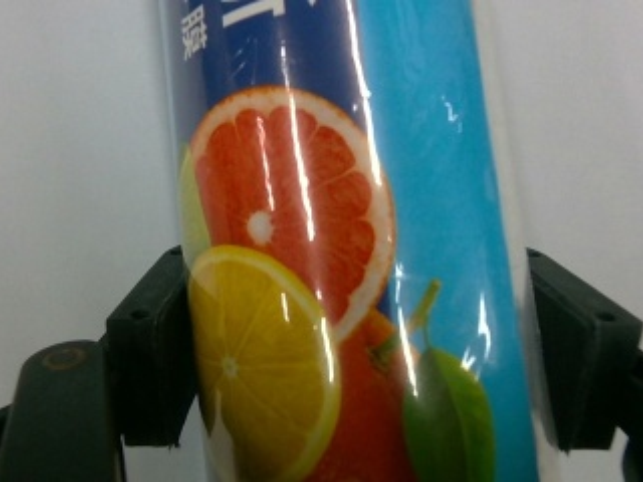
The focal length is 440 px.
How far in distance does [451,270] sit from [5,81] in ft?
0.359

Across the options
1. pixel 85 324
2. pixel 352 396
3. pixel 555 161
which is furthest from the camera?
pixel 555 161

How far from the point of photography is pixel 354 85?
61mm

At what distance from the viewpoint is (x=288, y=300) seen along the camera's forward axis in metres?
0.061

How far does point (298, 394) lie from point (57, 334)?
0.067 m

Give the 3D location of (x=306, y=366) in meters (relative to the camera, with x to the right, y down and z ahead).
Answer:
(-0.002, 0.017, 0.060)

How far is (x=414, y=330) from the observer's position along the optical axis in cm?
6.1

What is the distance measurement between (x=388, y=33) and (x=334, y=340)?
0.044 metres

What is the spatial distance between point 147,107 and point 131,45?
0.054ft

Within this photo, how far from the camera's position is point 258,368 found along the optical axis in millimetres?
62

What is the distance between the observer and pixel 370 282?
6.1 centimetres

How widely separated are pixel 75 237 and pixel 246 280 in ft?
0.194

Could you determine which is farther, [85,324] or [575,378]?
[85,324]

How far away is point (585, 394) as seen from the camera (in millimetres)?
70

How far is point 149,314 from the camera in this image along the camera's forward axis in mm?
66

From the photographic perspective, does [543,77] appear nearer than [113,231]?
No

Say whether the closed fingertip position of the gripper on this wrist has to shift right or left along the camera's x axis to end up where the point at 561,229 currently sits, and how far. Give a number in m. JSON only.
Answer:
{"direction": "right", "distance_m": 0.058}

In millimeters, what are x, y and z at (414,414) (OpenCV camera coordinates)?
(13, 24, 60)

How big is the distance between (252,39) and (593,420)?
80mm

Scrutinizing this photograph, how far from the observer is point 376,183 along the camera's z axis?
0.201 feet

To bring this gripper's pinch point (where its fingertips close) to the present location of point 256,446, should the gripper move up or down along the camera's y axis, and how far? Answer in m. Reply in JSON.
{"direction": "down", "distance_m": 0.023}

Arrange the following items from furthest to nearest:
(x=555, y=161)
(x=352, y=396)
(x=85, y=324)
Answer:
(x=555, y=161), (x=85, y=324), (x=352, y=396)

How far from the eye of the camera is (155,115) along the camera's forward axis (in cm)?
10.6

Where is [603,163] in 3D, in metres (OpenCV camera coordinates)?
(0.079, -0.022, 0.123)

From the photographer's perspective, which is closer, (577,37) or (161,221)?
(161,221)

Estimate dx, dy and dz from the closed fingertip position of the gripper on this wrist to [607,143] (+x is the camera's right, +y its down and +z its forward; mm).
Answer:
(74, -34, 11)

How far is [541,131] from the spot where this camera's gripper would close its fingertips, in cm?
6.6
